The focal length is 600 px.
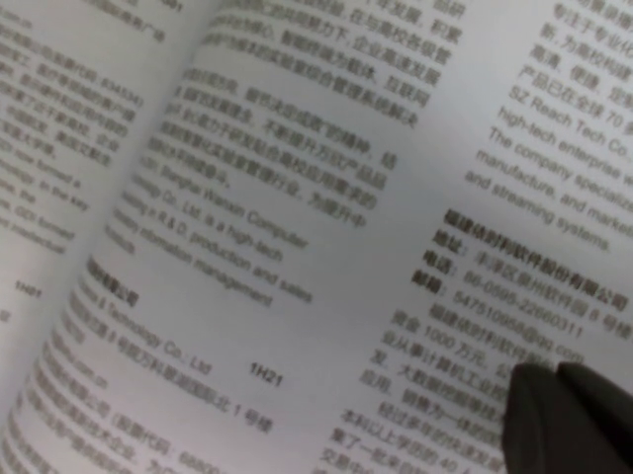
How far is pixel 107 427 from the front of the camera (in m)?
0.131

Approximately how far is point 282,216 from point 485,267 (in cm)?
4.3

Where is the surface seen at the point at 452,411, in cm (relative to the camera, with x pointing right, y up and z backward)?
(2.8, -3.3, -12.3)

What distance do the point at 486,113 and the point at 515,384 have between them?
0.179ft

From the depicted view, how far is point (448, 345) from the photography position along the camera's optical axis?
0.402 feet

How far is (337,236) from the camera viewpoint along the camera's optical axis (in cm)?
12.3

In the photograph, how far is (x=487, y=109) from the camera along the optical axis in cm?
12.4

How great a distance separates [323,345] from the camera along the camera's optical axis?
0.122 metres

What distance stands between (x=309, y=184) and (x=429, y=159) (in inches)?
0.99

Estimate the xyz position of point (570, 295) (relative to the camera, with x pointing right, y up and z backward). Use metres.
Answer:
(0.052, -0.009, -0.123)

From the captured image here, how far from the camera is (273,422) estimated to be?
123 mm

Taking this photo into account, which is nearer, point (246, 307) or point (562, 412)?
point (562, 412)

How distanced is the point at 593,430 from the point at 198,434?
0.075 m

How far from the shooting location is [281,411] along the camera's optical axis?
4.84 inches

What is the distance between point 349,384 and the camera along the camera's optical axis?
0.402 ft

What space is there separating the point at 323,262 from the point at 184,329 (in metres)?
0.033

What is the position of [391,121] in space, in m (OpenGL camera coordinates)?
(0.016, 0.026, -0.123)

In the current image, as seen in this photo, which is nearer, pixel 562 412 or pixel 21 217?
pixel 562 412

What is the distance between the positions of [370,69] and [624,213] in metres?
0.060

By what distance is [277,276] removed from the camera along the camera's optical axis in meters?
0.124
